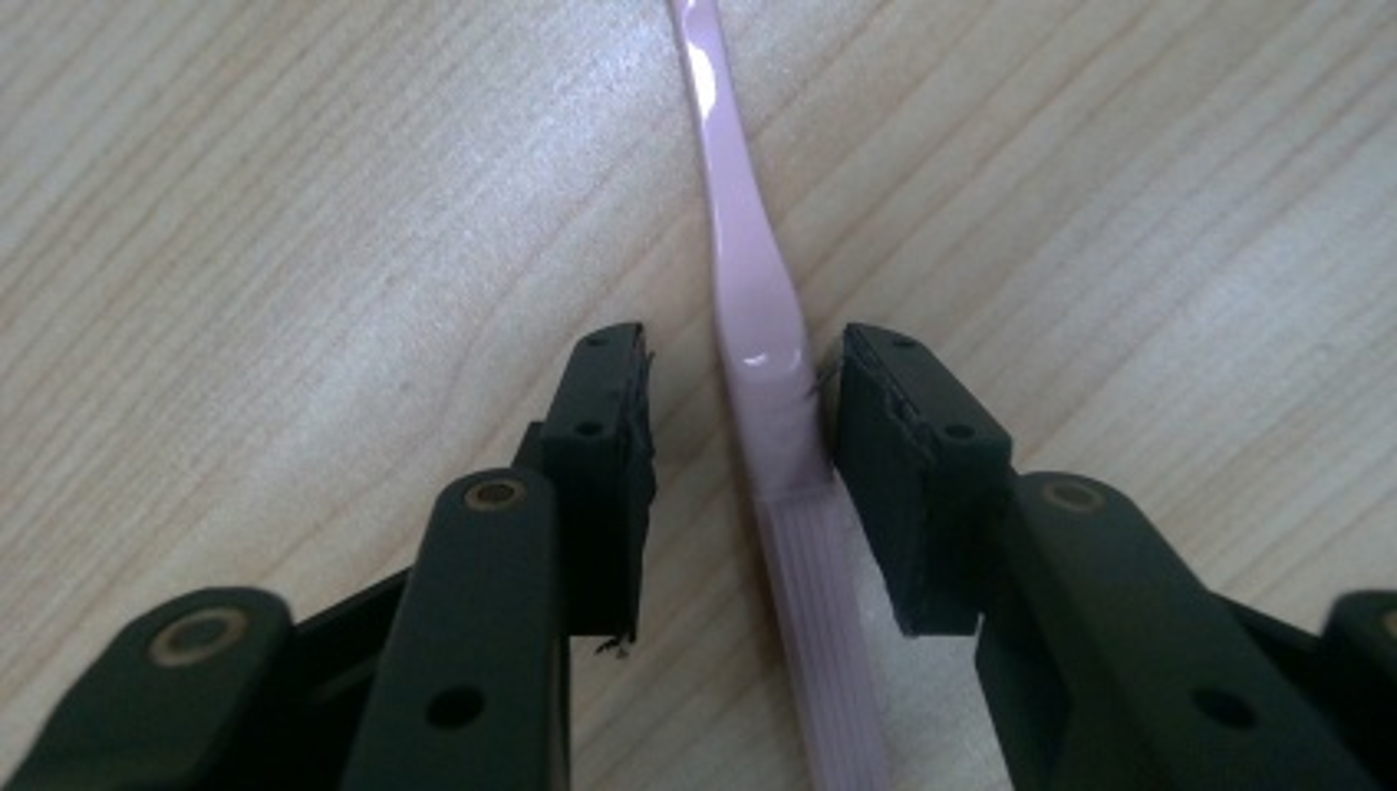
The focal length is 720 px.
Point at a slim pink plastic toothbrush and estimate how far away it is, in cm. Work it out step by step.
Pixel: (759, 354)
Edge pixels: (732, 405), (813, 388)
Apparent size = √((813 - 732)² + (405 - 388)²) = 83 px
True size ≈ 1.2 cm
Distance from the camera = focal length · true size / apparent size = 720 · 1.2 / 83 = 10.4 cm
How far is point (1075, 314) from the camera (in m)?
0.112
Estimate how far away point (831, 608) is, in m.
0.115
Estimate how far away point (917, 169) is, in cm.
10.7
